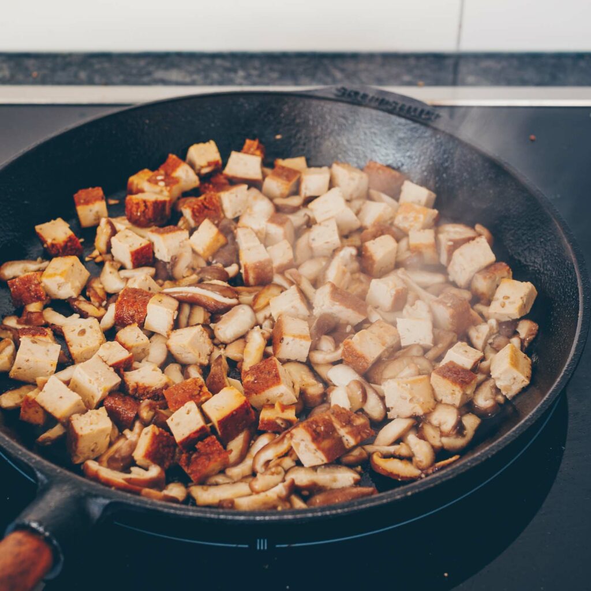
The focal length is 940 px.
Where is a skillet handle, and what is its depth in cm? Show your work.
Location: (382, 102)
Opposite edges: (305, 92), (441, 115)
Size in pixels = √((441 − 305)² + (115 − 92)²) = 138 px
Physical size ≈ 7.3 cm
Depth = focal length × physical size ÷ size in pixels = 940 × 7.3 ÷ 138 = 49.7 cm
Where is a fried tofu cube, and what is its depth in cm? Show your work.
Location: (511, 370)
Opposite edges: (510, 343), (512, 397)
Size in pixels = √((512 − 510)² + (397 − 343)²) = 54 px
Physical size ≈ 2.4 cm
Depth = focal length × physical size ÷ size in pixels = 940 × 2.4 ÷ 54 = 41.8 cm
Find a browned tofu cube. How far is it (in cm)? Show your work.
Location: (268, 384)
Opposite edges: (242, 375), (297, 393)
Size in pixels = √((297 − 242)² + (393 − 375)²) = 58 px
Physical size ≈ 2.5 cm
Depth = focal length × physical size ÷ size in pixels = 940 × 2.5 ÷ 58 = 40.5 cm
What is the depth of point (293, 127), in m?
0.526
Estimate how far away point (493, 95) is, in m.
0.553
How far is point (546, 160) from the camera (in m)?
0.520
